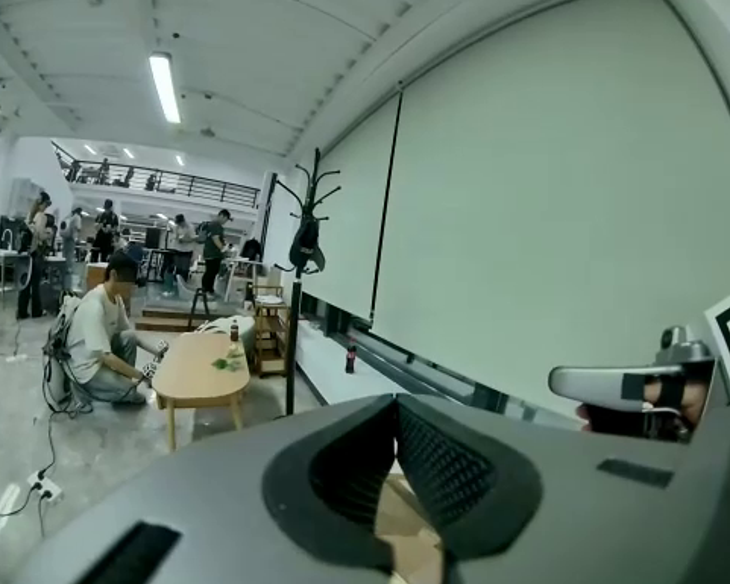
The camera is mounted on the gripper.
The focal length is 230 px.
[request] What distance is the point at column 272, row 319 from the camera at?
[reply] around 2.487 m
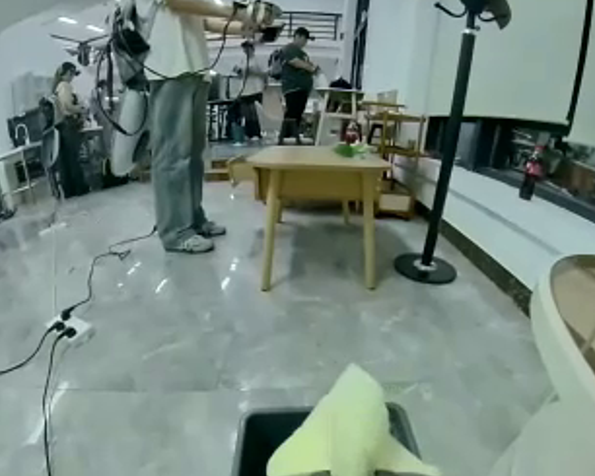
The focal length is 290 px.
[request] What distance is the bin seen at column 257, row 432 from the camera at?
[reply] around 0.274 m
